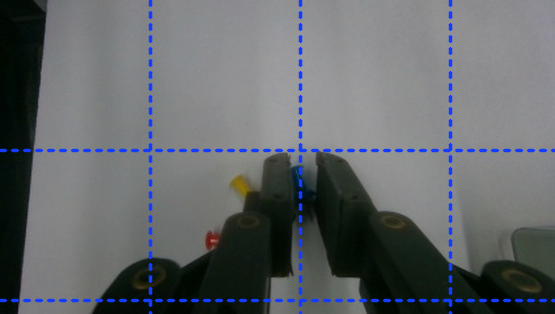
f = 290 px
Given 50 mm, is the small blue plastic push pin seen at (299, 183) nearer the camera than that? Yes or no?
no

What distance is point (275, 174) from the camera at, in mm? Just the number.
83

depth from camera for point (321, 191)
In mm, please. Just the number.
88

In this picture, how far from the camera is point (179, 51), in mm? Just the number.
122

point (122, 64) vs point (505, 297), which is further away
point (122, 64)

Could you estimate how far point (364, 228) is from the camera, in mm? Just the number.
67

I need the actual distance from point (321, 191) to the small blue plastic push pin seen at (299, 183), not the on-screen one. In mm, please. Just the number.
13

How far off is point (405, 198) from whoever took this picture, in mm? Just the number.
111

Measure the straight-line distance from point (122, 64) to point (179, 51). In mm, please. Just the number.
26

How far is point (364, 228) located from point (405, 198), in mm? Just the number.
52

